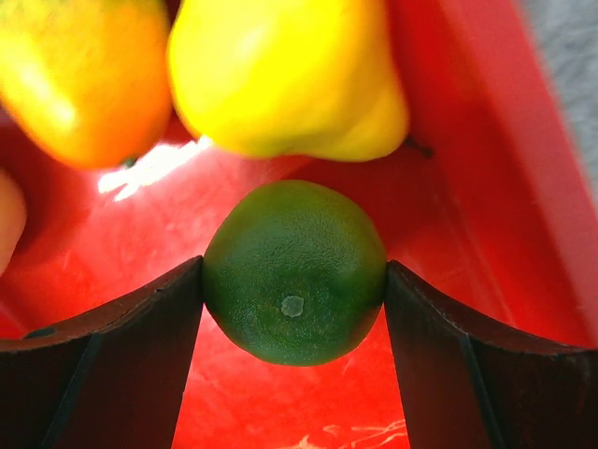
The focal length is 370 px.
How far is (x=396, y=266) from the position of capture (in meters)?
0.13

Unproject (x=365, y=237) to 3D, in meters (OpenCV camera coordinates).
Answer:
(0.021, 0.005, 0.129)

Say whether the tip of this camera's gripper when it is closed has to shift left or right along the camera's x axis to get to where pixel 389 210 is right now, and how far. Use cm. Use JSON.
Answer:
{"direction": "right", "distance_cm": 4.4}

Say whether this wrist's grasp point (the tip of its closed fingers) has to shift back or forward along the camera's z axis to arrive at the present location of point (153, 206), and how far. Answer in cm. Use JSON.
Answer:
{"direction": "forward", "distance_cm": 3.4}

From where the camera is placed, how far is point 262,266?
0.391ft

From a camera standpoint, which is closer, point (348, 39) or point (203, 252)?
point (348, 39)

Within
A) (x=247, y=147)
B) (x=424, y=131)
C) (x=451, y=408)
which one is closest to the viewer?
(x=451, y=408)

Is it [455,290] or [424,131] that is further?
[455,290]

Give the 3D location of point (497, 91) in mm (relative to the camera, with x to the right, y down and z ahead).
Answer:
(44, -30, 83)

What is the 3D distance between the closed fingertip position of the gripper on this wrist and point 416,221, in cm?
6.3

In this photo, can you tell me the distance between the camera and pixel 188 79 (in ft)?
0.35

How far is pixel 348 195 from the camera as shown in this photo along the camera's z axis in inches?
6.71

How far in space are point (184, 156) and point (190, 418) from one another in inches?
6.55

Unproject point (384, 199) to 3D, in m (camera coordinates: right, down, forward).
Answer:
(0.036, -0.011, 0.169)

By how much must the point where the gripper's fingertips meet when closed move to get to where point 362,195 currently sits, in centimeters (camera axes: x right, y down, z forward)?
(3.1, -3.1, 2.0)

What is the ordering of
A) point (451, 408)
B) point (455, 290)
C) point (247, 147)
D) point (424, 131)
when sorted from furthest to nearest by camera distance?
point (455, 290), point (424, 131), point (247, 147), point (451, 408)

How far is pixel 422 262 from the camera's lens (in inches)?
6.98

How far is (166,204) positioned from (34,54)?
3.31 inches

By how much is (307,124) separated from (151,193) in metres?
0.11

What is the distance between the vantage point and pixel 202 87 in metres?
0.10

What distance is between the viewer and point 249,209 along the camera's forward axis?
130mm

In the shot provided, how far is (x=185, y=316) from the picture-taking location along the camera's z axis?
0.12 meters

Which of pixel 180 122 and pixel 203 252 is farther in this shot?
pixel 203 252

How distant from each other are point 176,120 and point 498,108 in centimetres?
13.4

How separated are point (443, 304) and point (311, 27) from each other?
78 millimetres

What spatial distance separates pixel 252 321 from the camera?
0.12 metres

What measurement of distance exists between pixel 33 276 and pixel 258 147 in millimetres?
174
